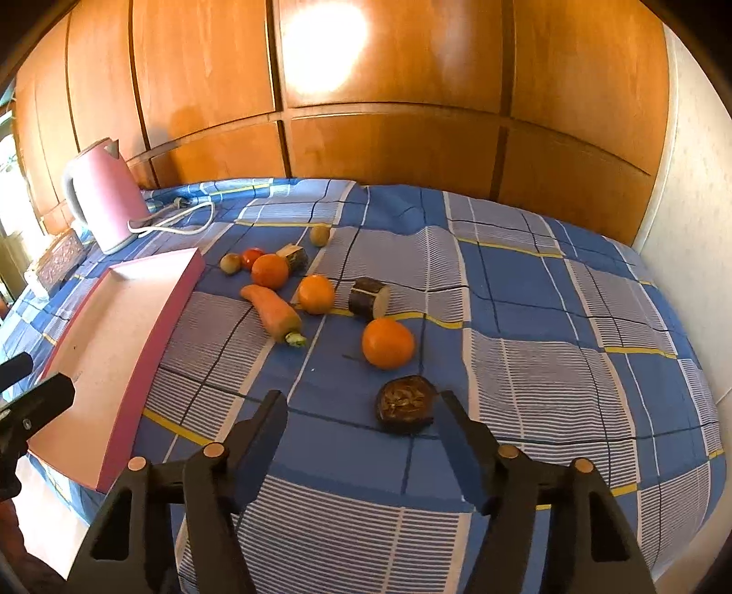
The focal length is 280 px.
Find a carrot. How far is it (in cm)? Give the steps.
Pixel: (275, 313)
Edge pixels: (261, 325), (290, 305)
Span in the image = √((290 − 261)² + (325 − 305)²) = 35 px
True span ≈ 3.1 cm
Distance = focal length × true span ÷ span in the image = 280 × 3.1 ÷ 35 = 24.8 cm
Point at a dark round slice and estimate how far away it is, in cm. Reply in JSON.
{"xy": [406, 403], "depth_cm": 17.2}
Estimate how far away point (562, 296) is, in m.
0.270
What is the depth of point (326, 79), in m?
0.340
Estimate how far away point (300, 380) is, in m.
0.212
